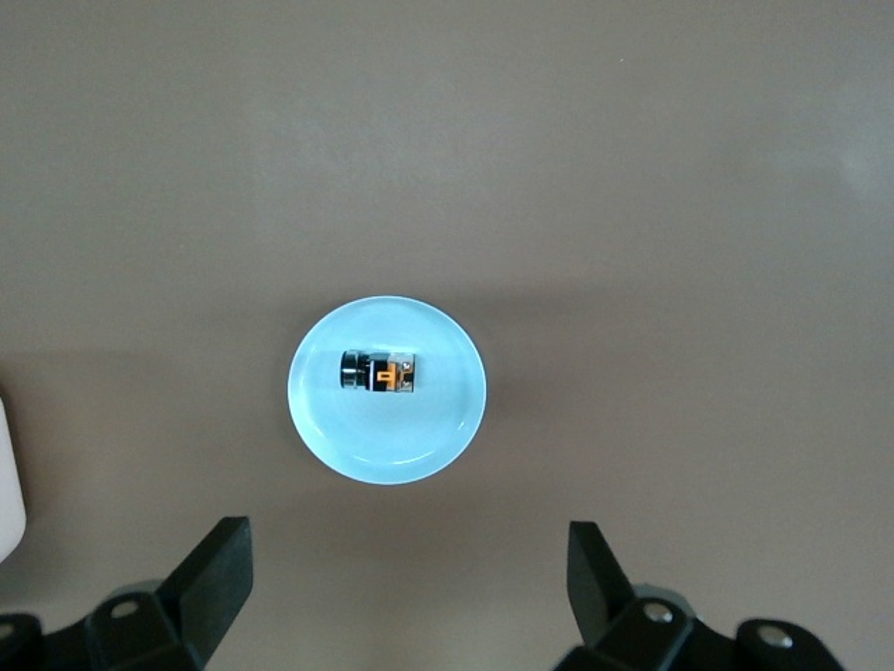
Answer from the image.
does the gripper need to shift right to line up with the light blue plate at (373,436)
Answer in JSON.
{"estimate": false}
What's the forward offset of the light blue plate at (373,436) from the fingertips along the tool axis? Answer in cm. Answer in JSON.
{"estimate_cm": 36.1}
